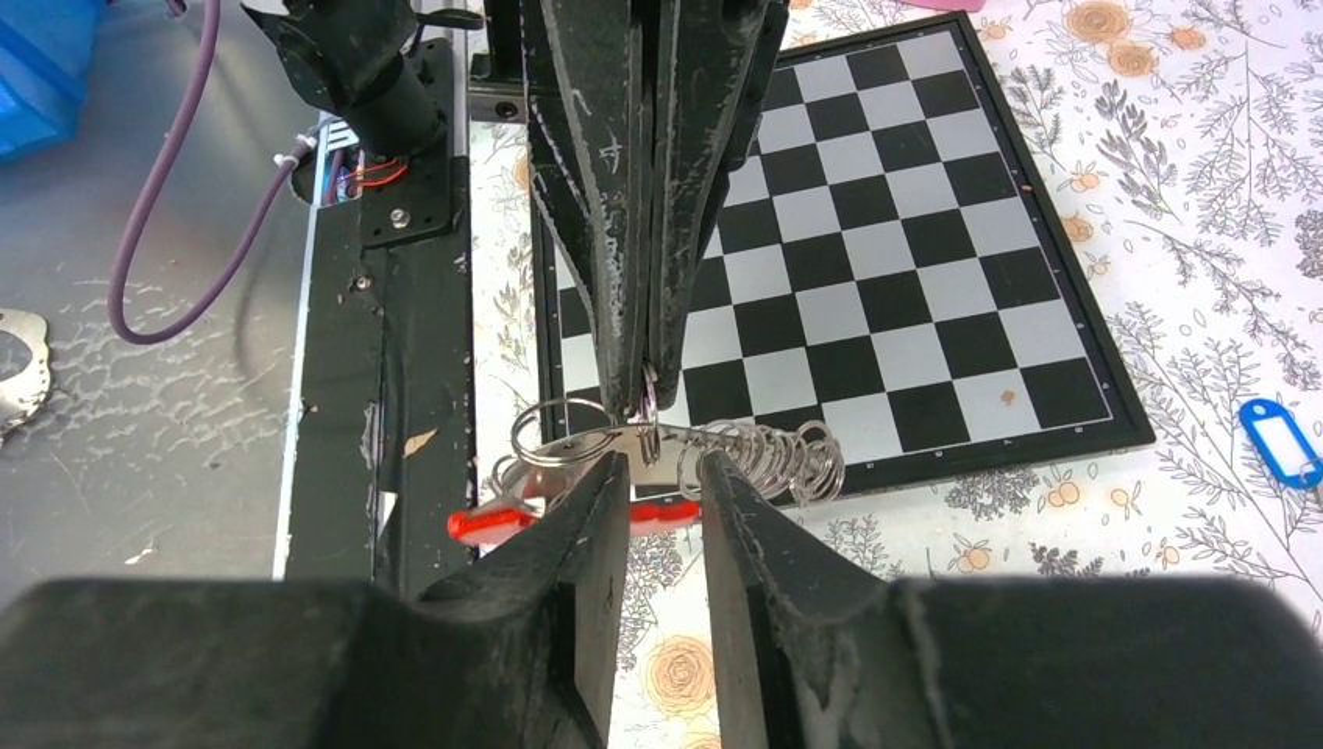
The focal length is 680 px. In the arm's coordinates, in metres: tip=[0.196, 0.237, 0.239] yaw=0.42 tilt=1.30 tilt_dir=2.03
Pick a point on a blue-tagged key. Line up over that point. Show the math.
Blue-tagged key: at (1275, 433)
Where the gripper would land: (744, 594)
Error right in the picture: about 0.276 m
Error up in the picture: about 0.071 m
Picture right, in the arm's axes = (cos(yaw), sin(yaw)) = (cos(0.42), sin(0.42)) = (0.913, 0.408)
Picture up, in the arm's axes = (-sin(yaw), cos(yaw)) = (-0.408, 0.913)
Move = error right * picture right + error up * picture up = 0.276 * (0.913, 0.408) + 0.071 * (-0.408, 0.913) = (0.223, 0.177) m
New position = tip + move = (0.196, 0.237) + (0.223, 0.177) = (0.419, 0.414) m
Distance to move = sqrt(0.223^2 + 0.177^2) = 0.285 m
Already lined up (within 0.02 m)? 0.285 >= 0.02, so no
